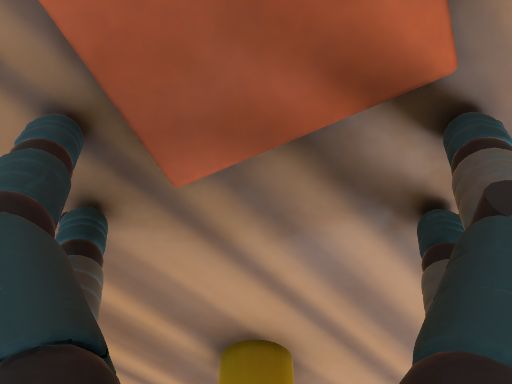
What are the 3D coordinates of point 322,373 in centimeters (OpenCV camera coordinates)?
(3.8, 10.4, 20.8)

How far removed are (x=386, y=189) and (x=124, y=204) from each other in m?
0.101

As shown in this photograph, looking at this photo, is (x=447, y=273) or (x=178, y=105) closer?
(x=447, y=273)

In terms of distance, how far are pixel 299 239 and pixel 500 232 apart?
92 millimetres

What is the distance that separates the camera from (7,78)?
0.115 metres

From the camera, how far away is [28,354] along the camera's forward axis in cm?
4.5

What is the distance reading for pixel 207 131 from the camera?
0.118 m

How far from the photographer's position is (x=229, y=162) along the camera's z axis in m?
0.124

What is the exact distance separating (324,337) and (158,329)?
8.6 centimetres

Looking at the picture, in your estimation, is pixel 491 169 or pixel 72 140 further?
pixel 72 140

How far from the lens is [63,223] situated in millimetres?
130

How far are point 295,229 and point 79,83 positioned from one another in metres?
0.094

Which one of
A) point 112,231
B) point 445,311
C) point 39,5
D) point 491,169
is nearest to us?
point 445,311

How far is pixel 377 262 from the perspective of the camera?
0.158m

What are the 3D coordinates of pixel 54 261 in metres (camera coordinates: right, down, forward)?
(-0.034, 0.012, 0.061)

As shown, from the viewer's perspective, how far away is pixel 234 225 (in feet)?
0.484

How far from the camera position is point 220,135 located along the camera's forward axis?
0.389ft

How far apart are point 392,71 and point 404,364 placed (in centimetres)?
16.7

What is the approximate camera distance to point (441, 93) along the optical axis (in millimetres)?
116

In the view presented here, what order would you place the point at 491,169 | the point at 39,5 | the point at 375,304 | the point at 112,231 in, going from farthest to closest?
1. the point at 375,304
2. the point at 112,231
3. the point at 39,5
4. the point at 491,169

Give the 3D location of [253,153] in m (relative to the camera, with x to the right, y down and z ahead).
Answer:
(-0.001, -0.013, 0.122)

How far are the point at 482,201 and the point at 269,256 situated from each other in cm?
9.7
